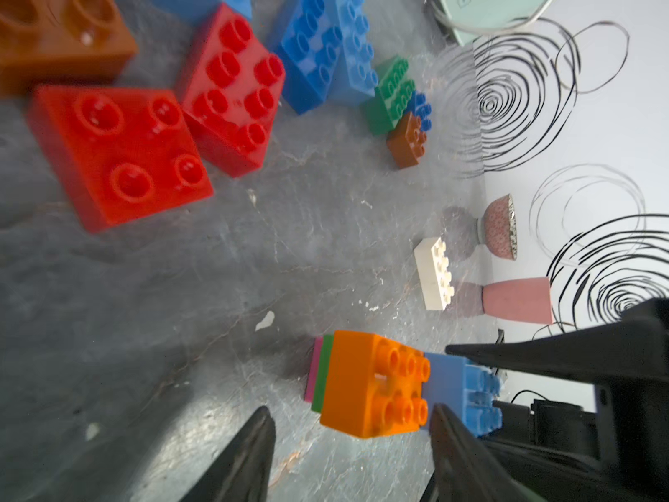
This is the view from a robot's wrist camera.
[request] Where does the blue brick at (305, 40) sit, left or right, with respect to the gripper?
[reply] I'm going with left.
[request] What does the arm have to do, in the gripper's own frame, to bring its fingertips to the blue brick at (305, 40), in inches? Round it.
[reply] It's 1 in left, 4 in up and 4 in forward in the gripper's frame.
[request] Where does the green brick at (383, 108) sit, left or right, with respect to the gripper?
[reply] I'm going with right.
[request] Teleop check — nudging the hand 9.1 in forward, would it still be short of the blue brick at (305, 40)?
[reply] No
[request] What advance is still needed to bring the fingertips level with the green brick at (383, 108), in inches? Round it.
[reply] 7 in forward.
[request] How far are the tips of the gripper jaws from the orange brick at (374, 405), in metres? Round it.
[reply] Estimated at 0.01 m.
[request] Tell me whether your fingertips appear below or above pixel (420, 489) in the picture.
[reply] The fingertips appear above pixel (420, 489) in the picture.
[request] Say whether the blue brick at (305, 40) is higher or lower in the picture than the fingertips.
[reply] The blue brick at (305, 40) is higher in the picture.
